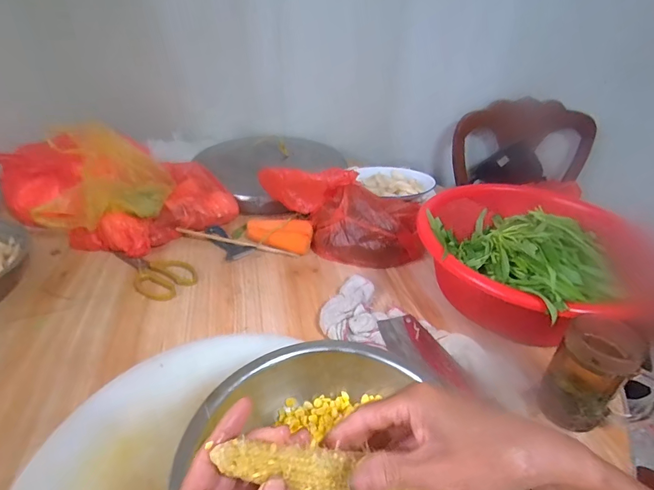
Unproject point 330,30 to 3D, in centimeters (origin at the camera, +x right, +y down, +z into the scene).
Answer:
(0.9, -61.9, 112.9)

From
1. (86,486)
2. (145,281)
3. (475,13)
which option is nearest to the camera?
(86,486)

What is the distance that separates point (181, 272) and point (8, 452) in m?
0.356

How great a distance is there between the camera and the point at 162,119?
3.922 ft

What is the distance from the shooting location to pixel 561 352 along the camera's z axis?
0.490 metres

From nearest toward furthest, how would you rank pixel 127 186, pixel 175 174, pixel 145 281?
1. pixel 145 281
2. pixel 127 186
3. pixel 175 174

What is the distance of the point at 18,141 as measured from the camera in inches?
38.83

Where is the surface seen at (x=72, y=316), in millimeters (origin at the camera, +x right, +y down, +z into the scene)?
(-425, 119, 654)

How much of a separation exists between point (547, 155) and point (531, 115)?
0.172 m

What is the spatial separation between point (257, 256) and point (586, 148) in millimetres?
1015

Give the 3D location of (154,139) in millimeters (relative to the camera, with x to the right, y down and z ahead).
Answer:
(-517, -317, 1178)

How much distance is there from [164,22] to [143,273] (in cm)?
74.9

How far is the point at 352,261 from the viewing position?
2.543 ft

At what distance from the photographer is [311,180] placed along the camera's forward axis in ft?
2.522

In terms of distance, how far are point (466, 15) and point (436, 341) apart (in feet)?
3.136

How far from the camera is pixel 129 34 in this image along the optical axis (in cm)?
106.2

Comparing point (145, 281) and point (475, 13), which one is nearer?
point (145, 281)

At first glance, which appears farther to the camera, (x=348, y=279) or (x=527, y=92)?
(x=527, y=92)

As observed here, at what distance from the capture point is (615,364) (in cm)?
43.6

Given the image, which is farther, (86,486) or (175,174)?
(175,174)

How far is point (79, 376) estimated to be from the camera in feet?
1.828

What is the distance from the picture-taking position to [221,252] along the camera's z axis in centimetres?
80.2

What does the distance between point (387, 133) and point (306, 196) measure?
0.568 m
